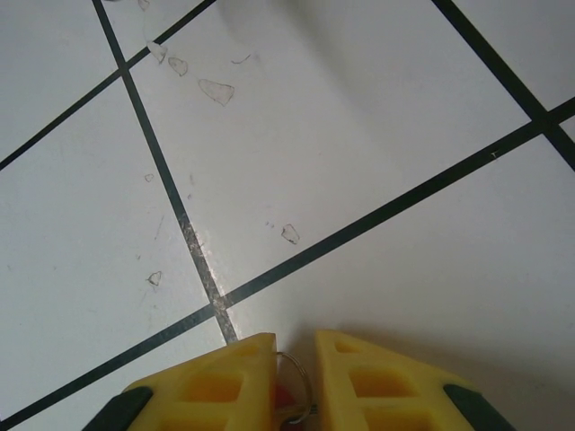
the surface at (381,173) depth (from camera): 98 mm
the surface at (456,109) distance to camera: 94 mm
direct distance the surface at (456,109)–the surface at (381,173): 26 mm
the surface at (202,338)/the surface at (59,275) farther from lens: the surface at (59,275)
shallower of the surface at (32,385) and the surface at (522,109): the surface at (522,109)
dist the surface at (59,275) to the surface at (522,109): 158 mm
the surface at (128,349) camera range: 116 mm
